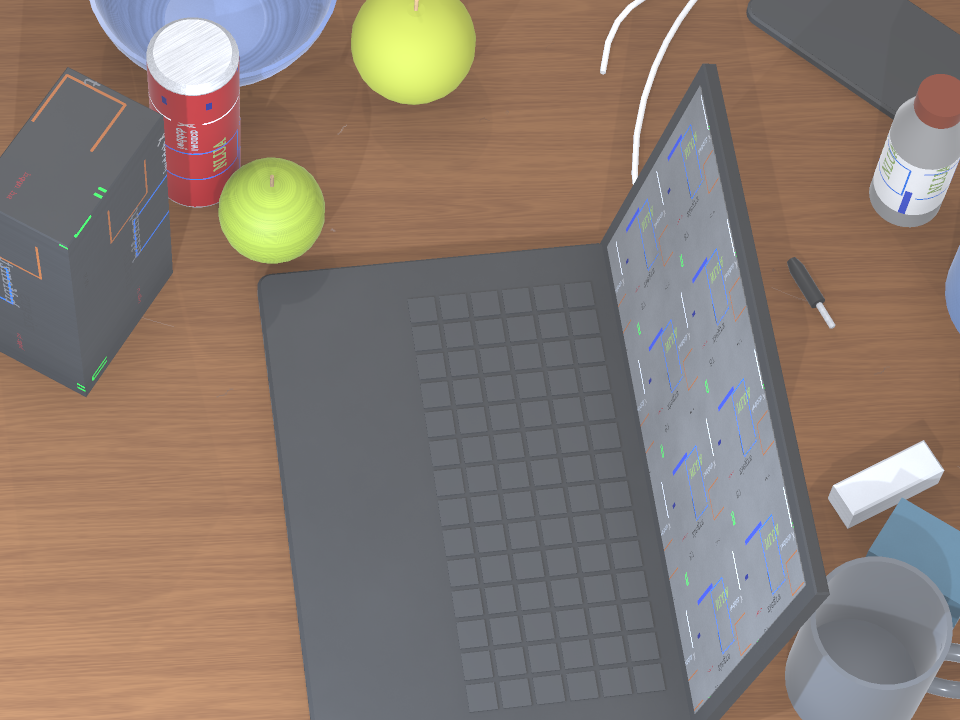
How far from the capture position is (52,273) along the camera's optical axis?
1576mm

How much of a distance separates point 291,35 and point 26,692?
17.94 inches

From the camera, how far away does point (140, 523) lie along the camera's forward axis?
1662mm

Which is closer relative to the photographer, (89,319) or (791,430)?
(791,430)

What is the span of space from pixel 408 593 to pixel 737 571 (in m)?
0.202

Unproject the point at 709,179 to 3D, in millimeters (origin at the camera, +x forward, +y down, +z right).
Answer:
(1581, -99, 125)

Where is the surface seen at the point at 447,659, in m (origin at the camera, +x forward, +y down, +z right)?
(1.622, 0.168, -0.018)

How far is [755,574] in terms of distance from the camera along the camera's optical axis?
1.522 meters

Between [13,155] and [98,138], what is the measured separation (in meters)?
0.047

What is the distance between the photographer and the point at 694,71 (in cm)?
183.0

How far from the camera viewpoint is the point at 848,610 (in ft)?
5.403

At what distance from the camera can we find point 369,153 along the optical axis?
70.33 inches

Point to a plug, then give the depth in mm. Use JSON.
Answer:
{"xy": [809, 288], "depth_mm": 1751}

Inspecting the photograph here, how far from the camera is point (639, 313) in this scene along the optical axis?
1689mm

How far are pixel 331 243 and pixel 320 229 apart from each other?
0.032 metres

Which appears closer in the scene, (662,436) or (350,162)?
(662,436)

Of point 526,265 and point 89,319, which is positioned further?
point 526,265

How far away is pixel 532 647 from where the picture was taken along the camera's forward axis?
162.8cm

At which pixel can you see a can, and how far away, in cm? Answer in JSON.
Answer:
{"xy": [196, 106], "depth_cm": 165.5}
